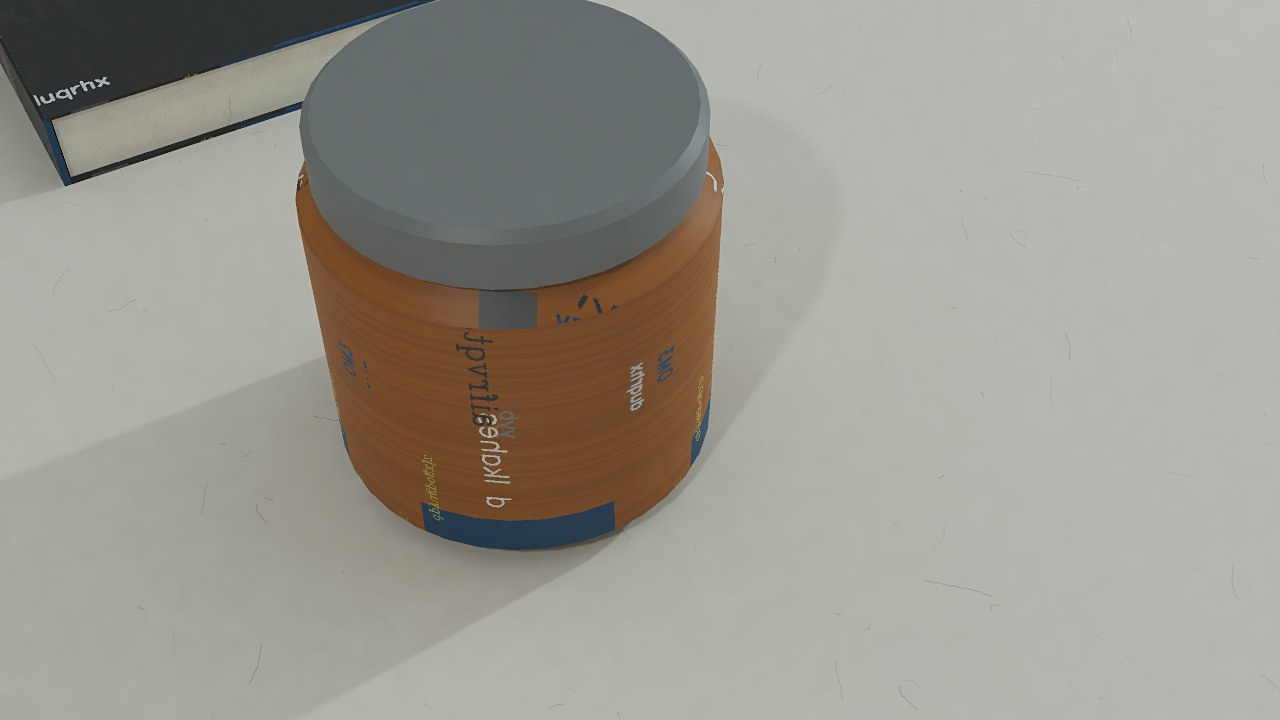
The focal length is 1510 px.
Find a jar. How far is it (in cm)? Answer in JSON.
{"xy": [514, 264], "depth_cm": 27.5}
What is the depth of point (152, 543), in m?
0.339
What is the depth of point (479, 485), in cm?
31.6
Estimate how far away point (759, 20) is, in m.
0.484
